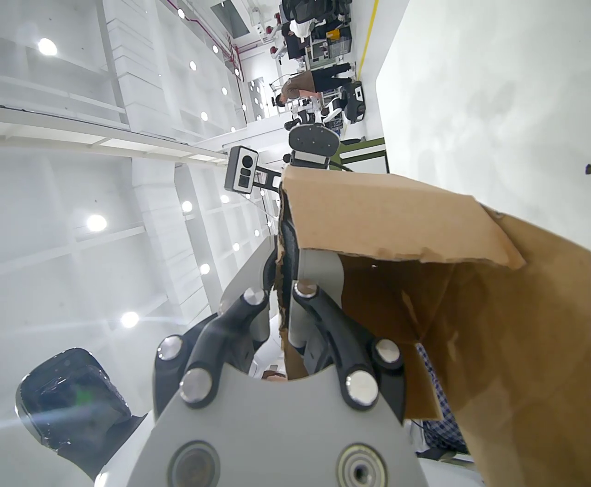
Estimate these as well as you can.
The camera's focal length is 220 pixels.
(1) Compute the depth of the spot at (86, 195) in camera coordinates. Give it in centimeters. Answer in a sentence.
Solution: The spot at (86, 195) lies at roughly 342.1 cm from the camera.
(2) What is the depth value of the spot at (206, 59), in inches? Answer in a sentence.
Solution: The spot at (206, 59) appears at a camera distance of 207.4 in.
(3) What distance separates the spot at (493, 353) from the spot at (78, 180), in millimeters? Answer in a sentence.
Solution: Taking depth into account, the spot at (493, 353) and the spot at (78, 180) are 4941 mm apart.
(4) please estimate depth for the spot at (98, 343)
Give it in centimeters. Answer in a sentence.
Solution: In camera coordinates, the spot at (98, 343) has a depth of 316.3 cm.
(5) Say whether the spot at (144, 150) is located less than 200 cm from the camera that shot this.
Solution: Nope.
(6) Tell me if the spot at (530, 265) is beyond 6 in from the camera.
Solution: Nope.
